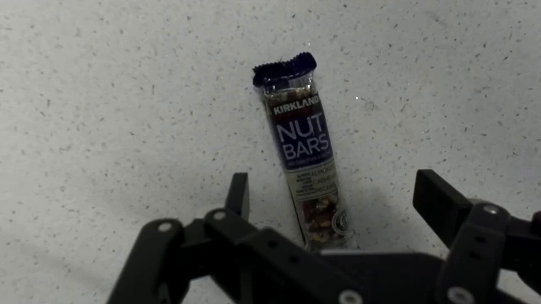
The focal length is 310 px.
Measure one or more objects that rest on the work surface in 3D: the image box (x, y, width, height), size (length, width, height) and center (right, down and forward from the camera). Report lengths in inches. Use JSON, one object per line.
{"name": "Kirkland nut bar", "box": [253, 53, 95, 197], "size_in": [5.3, 1.5, 0.8], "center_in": [1.0, 0.2, 8.4]}

